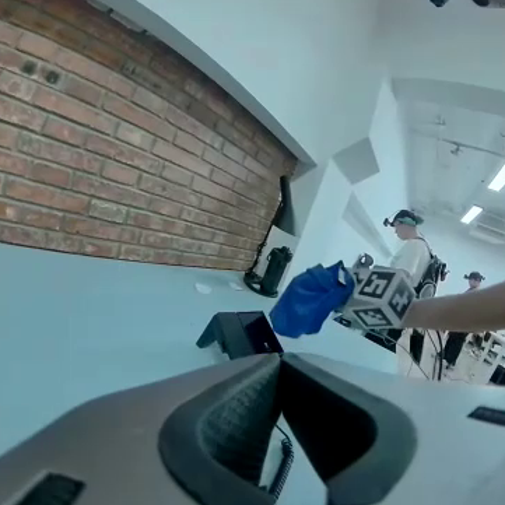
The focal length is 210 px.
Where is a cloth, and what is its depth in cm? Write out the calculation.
Location: (316, 293)
Opposite edges: (292, 280), (328, 316)
Apparent span = sqrt((328 - 292)^2 + (316 - 280)^2) = 51 px
Physical span ≈ 9.3 cm
Depth = focal length * physical span / apparent span = 210 * 9.3 / 51 = 38.3 cm
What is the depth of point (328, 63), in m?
0.82
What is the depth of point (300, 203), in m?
1.11
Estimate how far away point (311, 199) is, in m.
1.08
